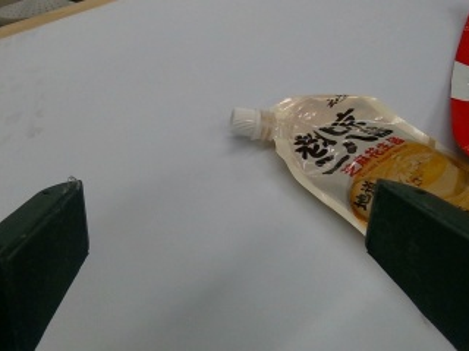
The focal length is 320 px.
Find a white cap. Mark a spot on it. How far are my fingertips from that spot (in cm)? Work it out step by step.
Where the fingertips would meet: at (219, 196), depth ≈ 11.4 cm
White cap: at (245, 116), depth ≈ 20.0 cm
Forward = object depth − fingertip depth = 20.0 − 11.4 = 8.6 cm
Right of the fingertips ≈ 2.4 cm
Down from the fingertips ≈ -4.5 cm
Total distance = √(forward² + right² + down²) = √(8.6² + 2.4² + (-4.5)²) = 10.0 cm
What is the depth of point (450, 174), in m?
0.16
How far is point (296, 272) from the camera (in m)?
0.16
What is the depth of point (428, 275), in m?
0.07
